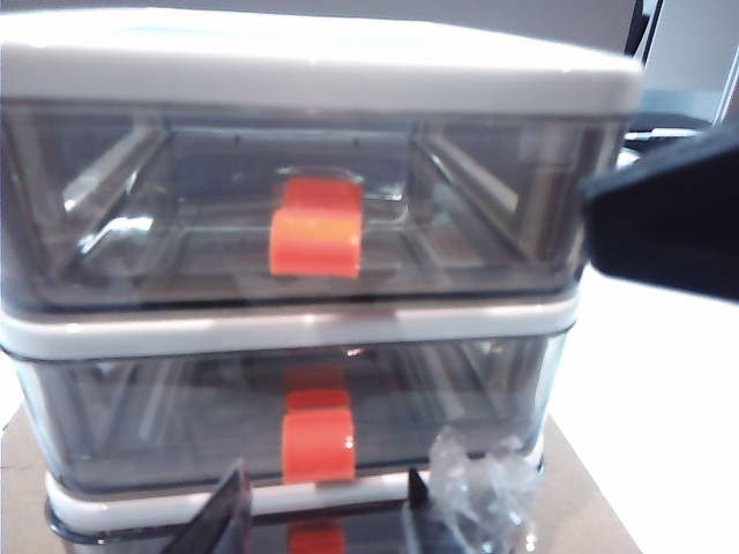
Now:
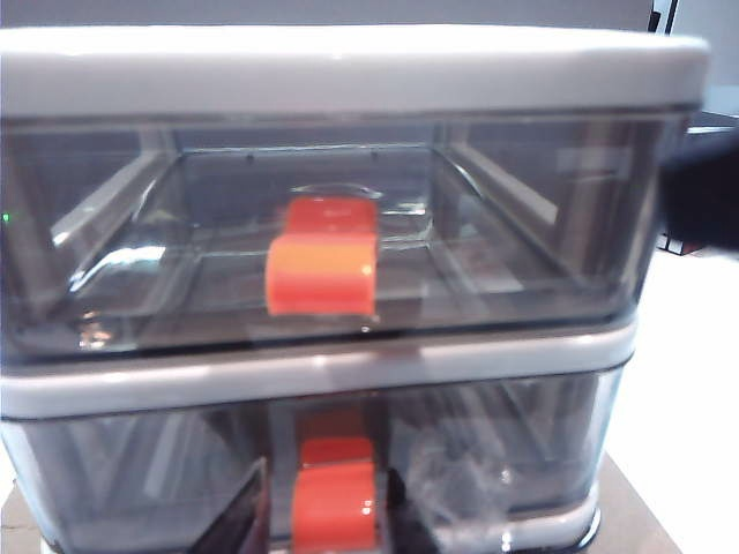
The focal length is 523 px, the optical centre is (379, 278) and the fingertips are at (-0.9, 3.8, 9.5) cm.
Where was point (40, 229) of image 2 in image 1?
[47, 195]
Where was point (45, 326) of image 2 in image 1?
[54, 276]
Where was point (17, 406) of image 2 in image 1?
[29, 346]
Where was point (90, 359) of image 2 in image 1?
[97, 310]
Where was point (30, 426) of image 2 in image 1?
[41, 367]
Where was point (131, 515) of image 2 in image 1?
[129, 456]
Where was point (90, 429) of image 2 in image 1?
[94, 373]
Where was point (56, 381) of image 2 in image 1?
[64, 324]
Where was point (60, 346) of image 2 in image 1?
[70, 298]
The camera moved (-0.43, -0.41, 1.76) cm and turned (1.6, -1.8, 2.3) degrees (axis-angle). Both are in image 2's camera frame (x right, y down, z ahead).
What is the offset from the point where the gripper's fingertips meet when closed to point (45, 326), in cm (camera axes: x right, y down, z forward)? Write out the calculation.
Match in image 1: (54, 276)
Lens distortion: small
With the camera's turn undone = (54, 276) rotated by (-1.6, 1.8, -2.3) degrees = (77, 303)
Shift in x = 77 - 45 = 32 px
Pixels from centre = 77 - 379 = -302 px
Depth = (focal length * move right - pixels from centre * move ahead) / shift = (523 * (-0.43) - (-302) * 1.76) / 32 = (-224.89 - (-531.52)) / 32 = 306.63 / 32 = 9.6 cm
Right of the camera = (x - centre x) * depth / focal length = (45 - 379) * 9.6 / 523 = -6.1 cm
Down from the camera = (y - centre y) * depth / focal length = (326 - 278) * 9.6 / 523 = 0.9 cm
From the fingertips = (right, down, depth) - fingertips = (-6.1, 0.9, 9.6) - (-0.9, 3.8, 9.5) = (-5.2, -2.9, 0.1) cm
Between the fingers? no
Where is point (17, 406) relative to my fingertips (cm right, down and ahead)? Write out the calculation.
Match in image 1: (29, 346)
Lens distortion: small
With the camera's turn undone = (29, 346) rotated by (-1.6, 1.8, -2.3) degrees = (54, 373)
Shift in x = 54 - 17 = 37 px
Pixels from centre = 54 - 379 = -325 px
Depth = (focal length * move right - pixels from centre * move ahead) / shift = (523 * (-0.43) - (-325) * 1.76) / 37 = (-224.89 - (-572)) / 37 = 347.11 / 37 = 9.4 cm
Right of the camera = (x - centre x) * depth / focal length = (17 - 379) * 9.4 / 523 = -6.5 cm
Down from the camera = (y - centre y) * depth / focal length = (406 - 278) * 9.4 / 523 = 2.3 cm
From the fingertips = (right, down, depth) - fingertips = (-6.5, 2.3, 9.4) - (-0.9, 3.8, 9.5) = (-5.6, -1.5, -0.1) cm
Between the fingers? no
